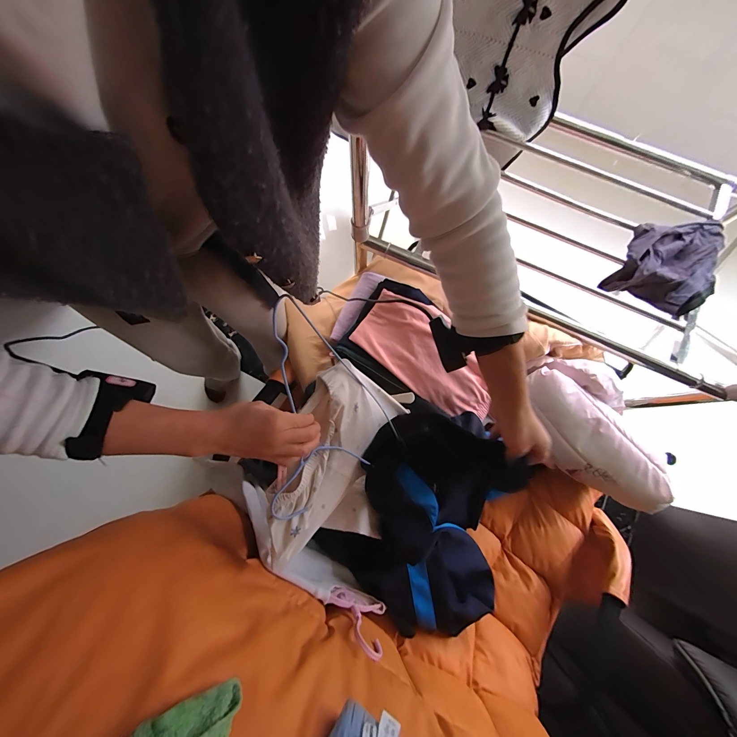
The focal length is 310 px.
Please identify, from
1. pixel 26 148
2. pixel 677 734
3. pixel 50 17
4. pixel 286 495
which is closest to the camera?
pixel 50 17

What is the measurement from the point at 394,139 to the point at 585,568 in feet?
3.42

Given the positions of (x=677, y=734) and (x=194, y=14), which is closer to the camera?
(x=194, y=14)

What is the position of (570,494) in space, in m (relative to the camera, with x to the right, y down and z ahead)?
(0.527, 0.327, 0.815)

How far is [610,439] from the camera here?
2.229ft

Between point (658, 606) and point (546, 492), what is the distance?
1.961ft

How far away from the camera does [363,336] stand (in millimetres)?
703

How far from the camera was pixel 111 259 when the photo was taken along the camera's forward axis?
8.87 inches

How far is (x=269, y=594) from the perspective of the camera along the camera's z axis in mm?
468

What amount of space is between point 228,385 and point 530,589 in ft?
3.71

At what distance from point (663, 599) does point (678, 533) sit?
7.96 inches

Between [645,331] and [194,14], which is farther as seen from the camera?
[645,331]

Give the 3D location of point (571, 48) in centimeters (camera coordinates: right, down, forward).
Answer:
(48.1, -76.0, 74.3)

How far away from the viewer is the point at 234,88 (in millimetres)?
161

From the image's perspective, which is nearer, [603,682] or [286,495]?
[286,495]

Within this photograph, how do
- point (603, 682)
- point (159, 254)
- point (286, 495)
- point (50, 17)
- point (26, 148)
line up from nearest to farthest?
point (50, 17), point (26, 148), point (159, 254), point (286, 495), point (603, 682)

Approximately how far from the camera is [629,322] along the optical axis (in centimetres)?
85.2

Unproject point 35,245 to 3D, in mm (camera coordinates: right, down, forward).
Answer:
(-197, -73, 185)

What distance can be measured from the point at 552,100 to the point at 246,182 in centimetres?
103.3

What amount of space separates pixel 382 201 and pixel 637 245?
0.72m

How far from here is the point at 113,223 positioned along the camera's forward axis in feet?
0.67

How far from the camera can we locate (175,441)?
34.5 centimetres

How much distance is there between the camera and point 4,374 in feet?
0.88
